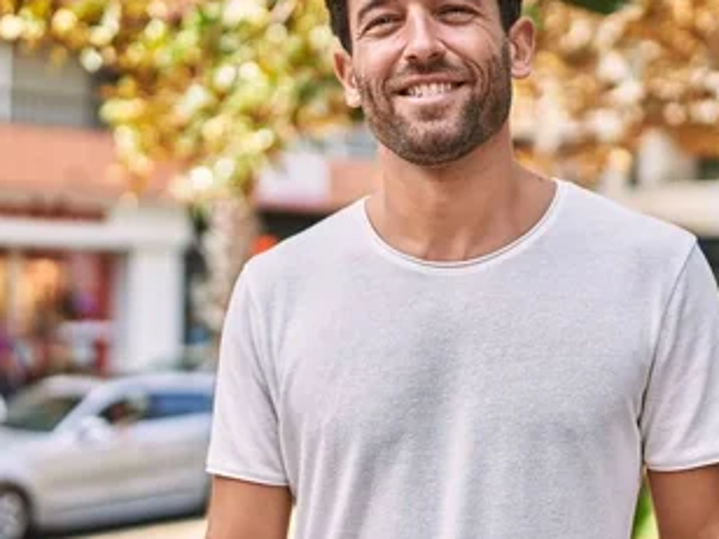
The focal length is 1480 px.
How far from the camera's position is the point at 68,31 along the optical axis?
7.92m

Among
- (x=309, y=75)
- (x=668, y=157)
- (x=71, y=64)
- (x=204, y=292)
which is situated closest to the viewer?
(x=309, y=75)

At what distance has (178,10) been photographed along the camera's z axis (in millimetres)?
8630

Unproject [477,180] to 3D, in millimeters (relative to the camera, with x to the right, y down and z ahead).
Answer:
(163, -122, 2042)

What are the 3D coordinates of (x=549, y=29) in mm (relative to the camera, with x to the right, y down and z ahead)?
(1449, -1831, 11245)

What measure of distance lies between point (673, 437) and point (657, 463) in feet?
0.13

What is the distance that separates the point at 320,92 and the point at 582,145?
243 inches

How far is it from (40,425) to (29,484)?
30.5 inches

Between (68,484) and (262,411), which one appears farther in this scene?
(68,484)

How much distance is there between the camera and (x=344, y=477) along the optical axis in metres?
1.94

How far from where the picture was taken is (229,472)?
2053 mm

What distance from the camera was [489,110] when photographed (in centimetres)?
202

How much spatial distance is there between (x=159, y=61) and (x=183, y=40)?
0.39 metres

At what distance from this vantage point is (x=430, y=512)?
1.91 metres

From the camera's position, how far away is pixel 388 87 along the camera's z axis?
203 cm

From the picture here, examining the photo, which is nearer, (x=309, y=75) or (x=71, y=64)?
(x=309, y=75)

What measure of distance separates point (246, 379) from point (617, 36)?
10132mm

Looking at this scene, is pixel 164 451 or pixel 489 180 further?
pixel 164 451

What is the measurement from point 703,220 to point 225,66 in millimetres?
32623

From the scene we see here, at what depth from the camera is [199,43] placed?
7.39m

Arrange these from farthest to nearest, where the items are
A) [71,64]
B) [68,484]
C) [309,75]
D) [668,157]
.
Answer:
[668,157] > [71,64] > [68,484] > [309,75]

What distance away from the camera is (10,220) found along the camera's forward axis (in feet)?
77.3

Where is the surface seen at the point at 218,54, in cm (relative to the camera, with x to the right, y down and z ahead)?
(-71, -108, 751)
